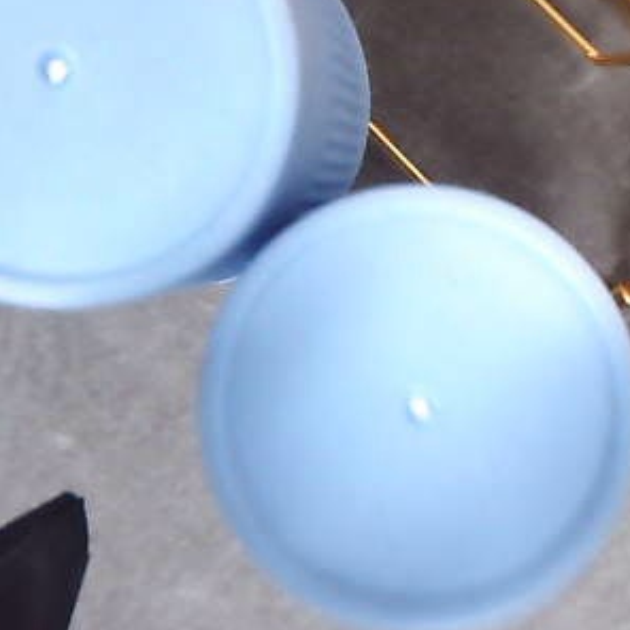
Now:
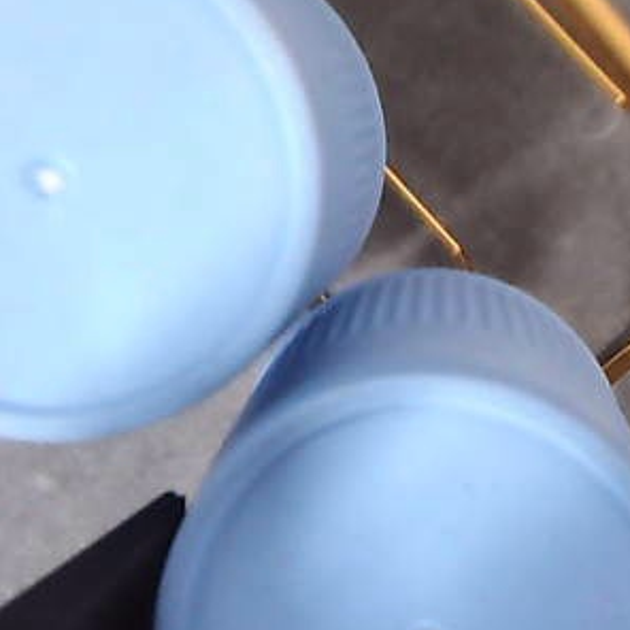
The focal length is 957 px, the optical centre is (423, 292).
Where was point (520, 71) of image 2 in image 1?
[498, 30]
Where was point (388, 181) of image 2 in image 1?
[378, 140]
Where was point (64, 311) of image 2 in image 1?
[80, 186]
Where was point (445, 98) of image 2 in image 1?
[429, 59]
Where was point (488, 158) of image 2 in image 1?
[472, 114]
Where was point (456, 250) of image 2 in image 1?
hidden
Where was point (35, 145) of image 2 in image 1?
[48, 36]
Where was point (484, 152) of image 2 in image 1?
[468, 108]
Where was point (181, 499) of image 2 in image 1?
on the gripper
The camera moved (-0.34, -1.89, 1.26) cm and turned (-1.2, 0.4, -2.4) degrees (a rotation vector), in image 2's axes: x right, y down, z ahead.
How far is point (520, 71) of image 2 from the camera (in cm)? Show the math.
Match in image 1: (498, 30)
Lens distortion: small
With the camera's turn undone = (498, 30) rotated by (1.2, -0.4, 2.4) degrees = (503, 12)
Parallax in y = 12 − 71 = -59 px
Pixels from centre = 12 − 292 = -280 px
Depth = (focal length × move down − pixels from centre × move ahead) / parallax = (957 × (-1.89) − (-280) × 1.26) / (-59) = (-1808.73 − (-352.8)) / (-59) = -1455.93 / (-59) = 24.7 cm
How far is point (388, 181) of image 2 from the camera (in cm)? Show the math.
Match in image 1: (378, 140)
Lens distortion: small
With the camera's turn undone = (378, 140) rotated by (1.2, -0.4, 2.4) degrees = (378, 117)
Parallax in y = 117 − 181 = -64 px
Pixels from centre = 117 − 292 = -175 px
Depth = (focal length × move down − pixels from centre × move ahead) / parallax = (957 × (-1.89) − (-175) × 1.26) / (-64) = (-1808.73 − (-220.5)) / (-64) = -1588.23 / (-64) = 24.8 cm
